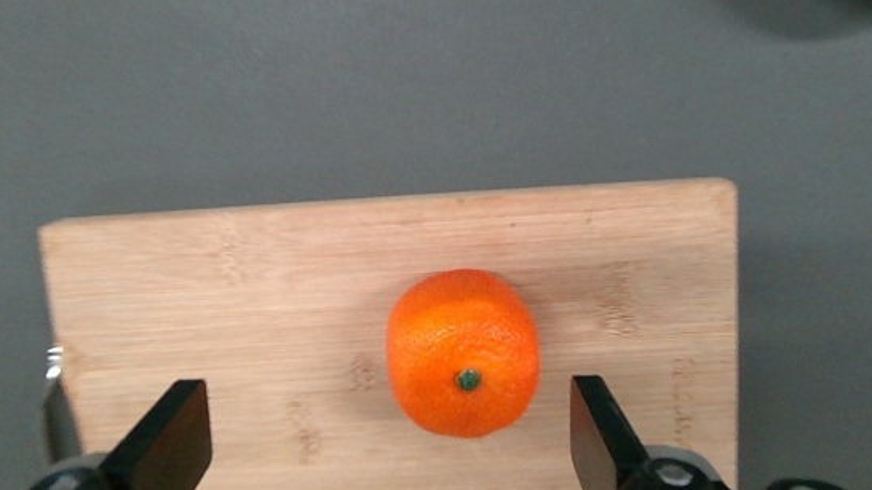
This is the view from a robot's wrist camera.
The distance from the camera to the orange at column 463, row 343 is 24.0 centimeters.
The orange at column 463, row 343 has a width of 6.1 centimeters.
